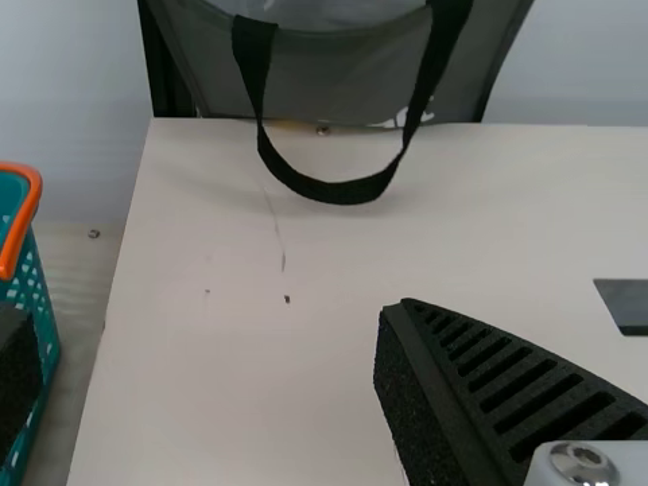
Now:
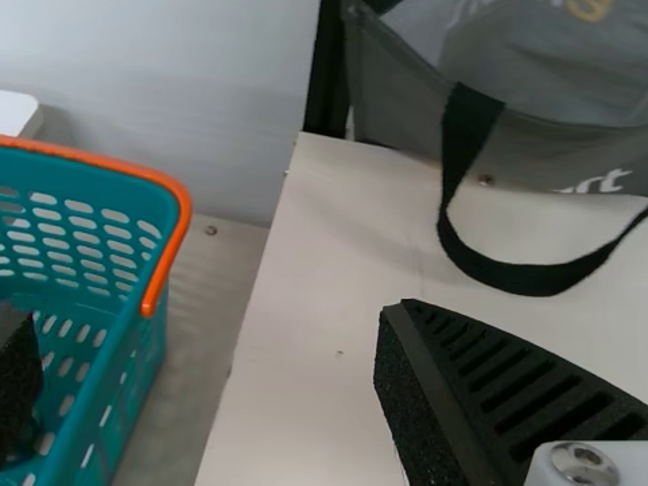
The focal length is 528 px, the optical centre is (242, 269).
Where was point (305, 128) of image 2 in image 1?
[155, 116]
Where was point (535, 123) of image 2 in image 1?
[308, 39]
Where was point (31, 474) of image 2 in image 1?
out of view
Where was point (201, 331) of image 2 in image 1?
[95, 324]
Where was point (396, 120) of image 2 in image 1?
[227, 85]
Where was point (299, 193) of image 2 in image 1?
[156, 167]
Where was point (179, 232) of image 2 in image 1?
[30, 202]
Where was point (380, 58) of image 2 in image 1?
[181, 17]
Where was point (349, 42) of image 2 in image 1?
[154, 9]
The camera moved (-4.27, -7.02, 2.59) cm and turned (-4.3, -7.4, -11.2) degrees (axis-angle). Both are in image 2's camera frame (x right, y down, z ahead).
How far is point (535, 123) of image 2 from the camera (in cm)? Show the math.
In image 1: (308, 39)
Lens distortion: small
Without the rotation = (308, 39) rotated by (4.3, 7.4, 11.2) degrees = (433, 8)
Disparity in y = 8 - 123 = -115 px
Pixels from centre = 8 - 269 = -261 px
Depth = (focal length · move down - pixels from centre · move ahead) / disparity = (528 · (-7.02) - (-261) · 2.59) / (-115) = (-3706.56 - (-675.99)) / (-115) = -3030.57 / (-115) = 26.4 cm
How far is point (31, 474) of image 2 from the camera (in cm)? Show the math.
In image 1: out of view, so can't triangulate
Estimated depth ≈ 44.2 cm
